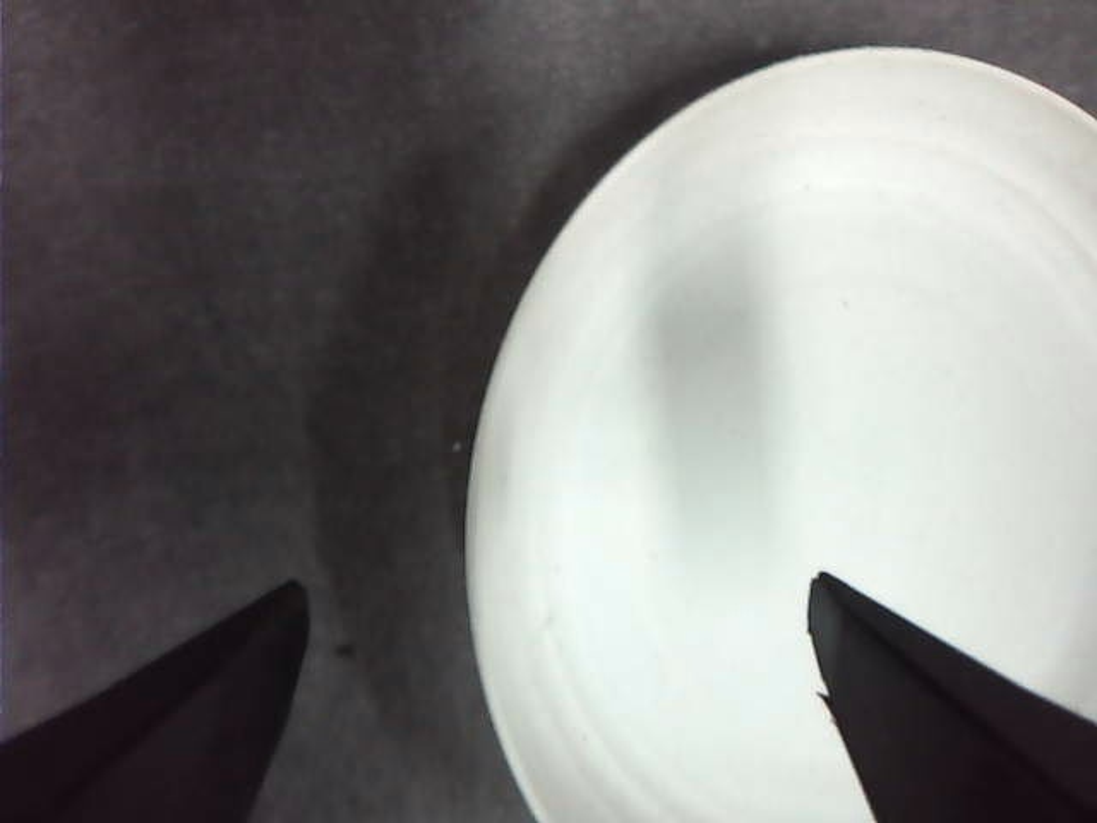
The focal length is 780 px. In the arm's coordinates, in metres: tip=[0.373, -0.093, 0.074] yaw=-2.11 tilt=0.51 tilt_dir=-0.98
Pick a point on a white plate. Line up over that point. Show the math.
White plate: at (801, 347)
Going straight down, the gripper lands at: (526, 575)
Error right in the picture ≈ 0.070 m
Error up in the picture ≈ 0.051 m
Picture right, in the arm's axes = (cos(yaw), sin(yaw)) = (cos(-2.11), sin(-2.11)) = (-0.513, -0.858)
Picture up, in the arm's axes = (-sin(yaw), cos(yaw)) = (0.858, -0.513)
Move = error right × picture right + error up × picture up = 0.070 × (-0.513, -0.858) + 0.051 × (0.858, -0.513) = (0.008, -0.086) m
New position = tip + move = (0.373, -0.093) + (0.008, -0.086) = (0.381, -0.179) m
Distance to move = √(0.008² + (-0.086)²) = 0.086 m
Lined up to begin with (within 0.02 m)? 0.086 ≥ 0.02, so no
